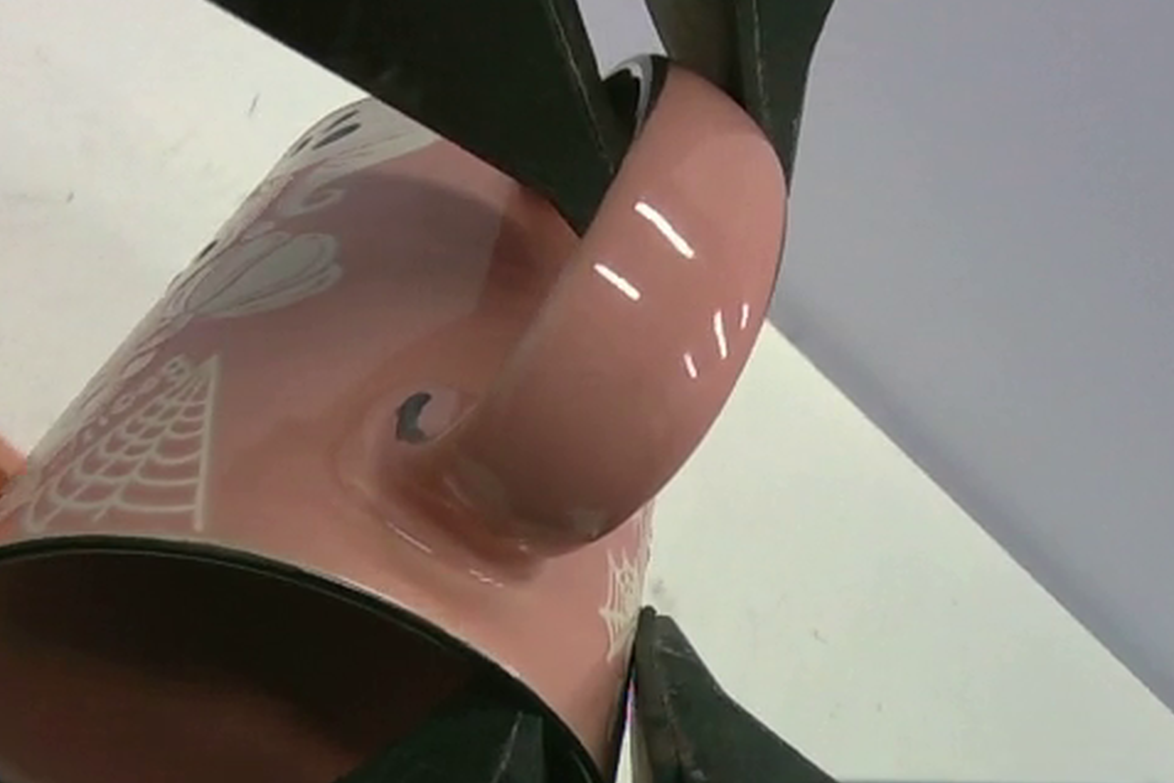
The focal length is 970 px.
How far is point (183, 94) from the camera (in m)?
0.41
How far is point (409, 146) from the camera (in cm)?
13.3
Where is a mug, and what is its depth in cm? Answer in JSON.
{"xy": [353, 488], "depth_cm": 10.1}
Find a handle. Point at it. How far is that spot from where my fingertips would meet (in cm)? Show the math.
Where the fingertips would meet: pixel (593, 633), depth: about 14.9 cm
Handle: pixel (621, 377), depth: about 8.9 cm
Forward = object depth - fingertip depth = 8.9 - 14.9 = -6.0 cm
Right of the fingertips: about 0.4 cm
Down from the fingertips: about -3.1 cm
Total distance = sqrt(forward^2 + right^2 + down^2) = sqrt((-6.0)^2 + 0.4^2 + (-3.1)^2) = 6.8 cm
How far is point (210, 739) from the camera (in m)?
0.15
